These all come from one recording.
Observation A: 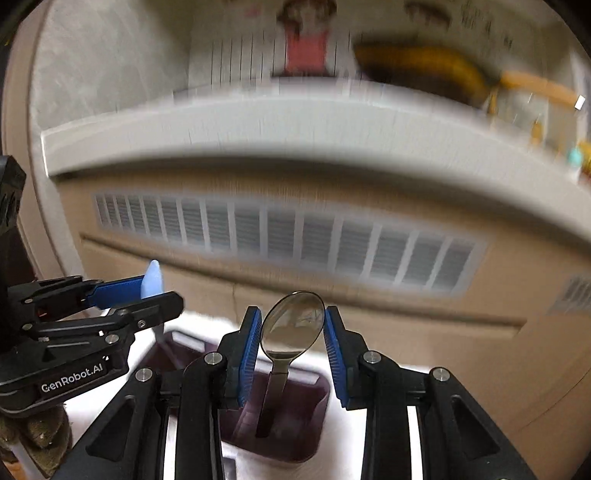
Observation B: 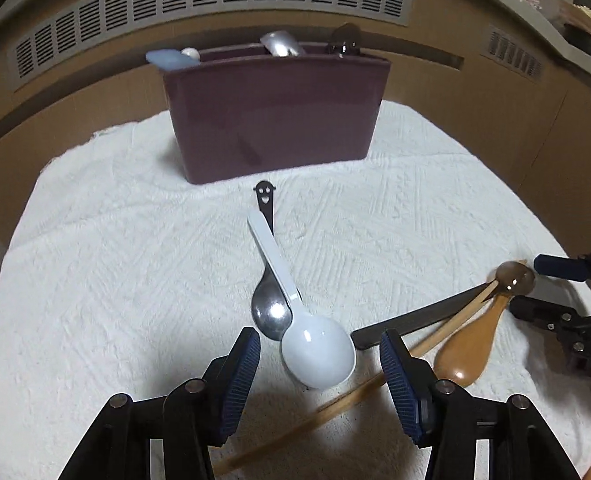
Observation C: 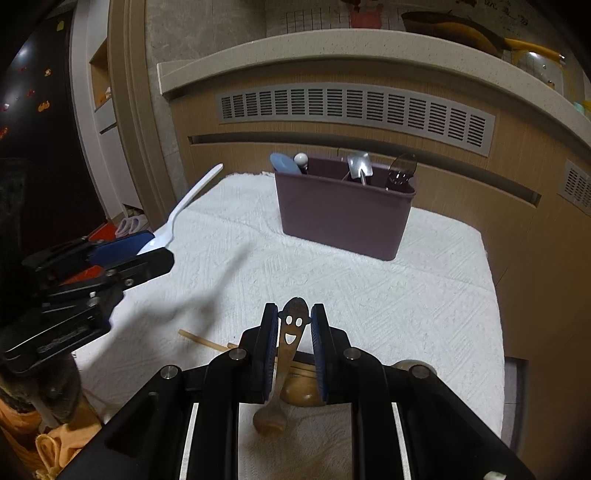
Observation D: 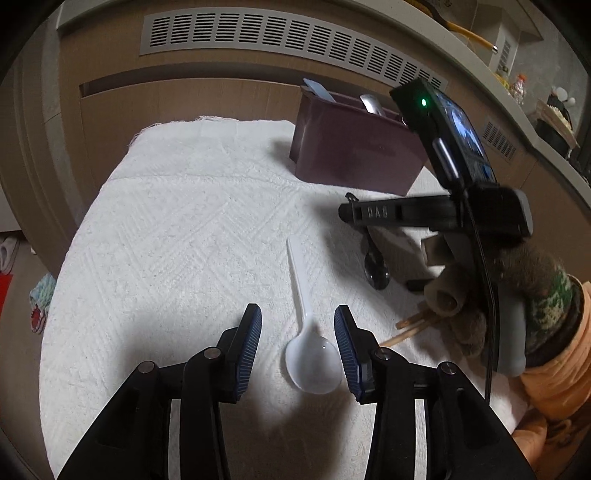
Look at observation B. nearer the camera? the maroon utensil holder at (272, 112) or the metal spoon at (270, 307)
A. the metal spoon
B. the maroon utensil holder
A.
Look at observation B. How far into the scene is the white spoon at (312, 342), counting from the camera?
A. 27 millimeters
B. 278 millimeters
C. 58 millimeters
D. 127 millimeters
D.
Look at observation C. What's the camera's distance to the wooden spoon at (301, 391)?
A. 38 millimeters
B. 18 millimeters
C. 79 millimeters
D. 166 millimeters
D.
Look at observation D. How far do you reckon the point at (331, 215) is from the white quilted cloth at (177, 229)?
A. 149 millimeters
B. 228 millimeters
A.
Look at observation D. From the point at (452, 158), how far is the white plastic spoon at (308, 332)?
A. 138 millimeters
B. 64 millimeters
A.
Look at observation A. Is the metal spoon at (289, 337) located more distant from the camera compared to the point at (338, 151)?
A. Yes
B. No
B.
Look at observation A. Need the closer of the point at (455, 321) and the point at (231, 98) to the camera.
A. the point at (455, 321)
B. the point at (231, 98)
B.
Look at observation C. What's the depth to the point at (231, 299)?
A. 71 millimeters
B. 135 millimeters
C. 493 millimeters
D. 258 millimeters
D.
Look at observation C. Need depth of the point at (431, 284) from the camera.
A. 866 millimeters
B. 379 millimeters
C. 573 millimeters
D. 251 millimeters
D.
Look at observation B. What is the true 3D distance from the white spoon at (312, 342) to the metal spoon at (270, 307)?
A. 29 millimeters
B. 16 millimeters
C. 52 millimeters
A.
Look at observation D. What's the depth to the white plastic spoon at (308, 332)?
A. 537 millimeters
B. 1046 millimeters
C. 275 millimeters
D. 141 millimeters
D.
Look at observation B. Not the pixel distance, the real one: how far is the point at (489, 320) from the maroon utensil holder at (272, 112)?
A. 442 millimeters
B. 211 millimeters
B.
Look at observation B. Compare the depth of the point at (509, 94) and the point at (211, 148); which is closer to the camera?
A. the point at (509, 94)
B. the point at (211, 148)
B.
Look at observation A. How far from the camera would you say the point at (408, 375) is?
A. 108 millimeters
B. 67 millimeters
B.
